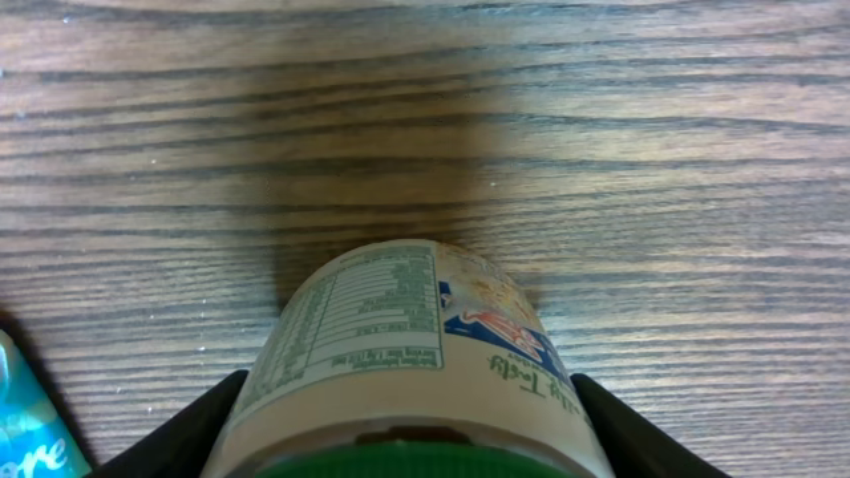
Pointing the fingers straight at the teal packet calls for a shift of 0.10 m left and 0.03 m down.
